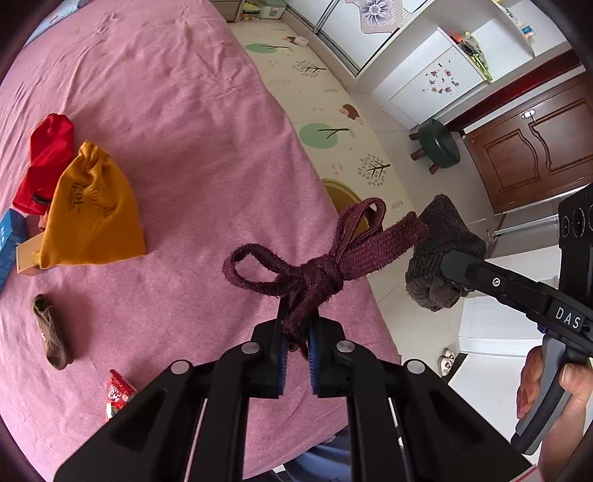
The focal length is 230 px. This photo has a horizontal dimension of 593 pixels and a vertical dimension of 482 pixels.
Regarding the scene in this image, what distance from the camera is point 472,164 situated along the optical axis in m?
1.78

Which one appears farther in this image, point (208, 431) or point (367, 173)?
point (367, 173)

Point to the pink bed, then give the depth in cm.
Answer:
[185, 148], 25.4 cm

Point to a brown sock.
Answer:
(52, 334)

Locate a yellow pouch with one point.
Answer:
(93, 215)

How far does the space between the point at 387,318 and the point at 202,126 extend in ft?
3.42

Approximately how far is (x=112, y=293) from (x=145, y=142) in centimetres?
19.7

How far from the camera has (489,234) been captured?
1408 mm

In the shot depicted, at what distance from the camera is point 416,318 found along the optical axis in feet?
3.48

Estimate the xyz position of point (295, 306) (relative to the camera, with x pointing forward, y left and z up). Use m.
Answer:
(0.099, 0.001, -0.026)

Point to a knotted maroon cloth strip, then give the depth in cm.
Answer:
[319,271], 10.1 cm

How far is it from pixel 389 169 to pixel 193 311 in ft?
3.99

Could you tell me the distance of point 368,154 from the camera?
43.18 inches

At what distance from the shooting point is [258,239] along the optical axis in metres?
0.27

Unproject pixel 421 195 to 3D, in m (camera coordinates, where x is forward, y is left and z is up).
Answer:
(1.244, -0.775, 0.326)

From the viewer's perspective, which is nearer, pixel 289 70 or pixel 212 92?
pixel 212 92

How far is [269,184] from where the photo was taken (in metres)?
0.29

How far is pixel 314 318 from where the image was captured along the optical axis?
9.8 cm

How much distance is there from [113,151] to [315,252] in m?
0.32

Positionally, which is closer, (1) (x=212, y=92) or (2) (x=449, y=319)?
(1) (x=212, y=92)

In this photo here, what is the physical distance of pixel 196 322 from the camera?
0.725 feet

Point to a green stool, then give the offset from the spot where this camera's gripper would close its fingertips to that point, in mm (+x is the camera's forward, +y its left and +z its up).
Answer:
(437,145), offset (949, -844, 652)

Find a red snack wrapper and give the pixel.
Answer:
(119,393)
